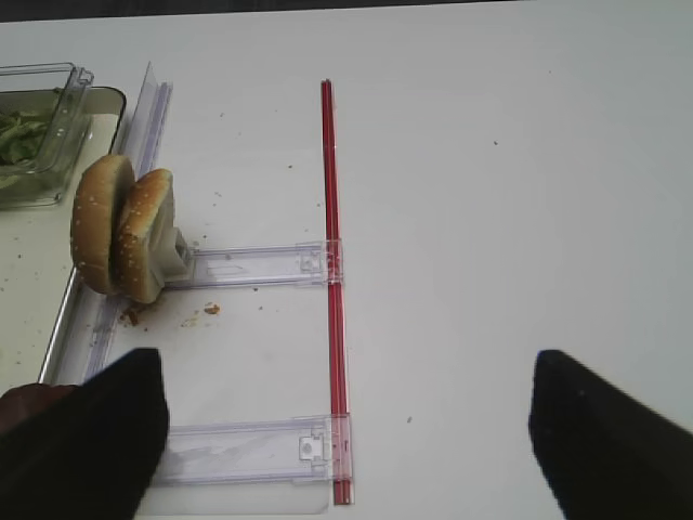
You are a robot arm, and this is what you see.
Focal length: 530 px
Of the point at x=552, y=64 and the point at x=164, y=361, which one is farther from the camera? Looks like the point at x=552, y=64.
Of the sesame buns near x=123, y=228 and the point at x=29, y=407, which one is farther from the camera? Looks like the sesame buns near x=123, y=228.
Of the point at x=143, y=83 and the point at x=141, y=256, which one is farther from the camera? Looks like the point at x=143, y=83.
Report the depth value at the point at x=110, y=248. It's about 32.6 centimetres away.
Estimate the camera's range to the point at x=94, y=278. I'd say 32.8 centimetres.
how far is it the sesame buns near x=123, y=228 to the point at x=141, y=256 The distance is about 2.0 centimetres.
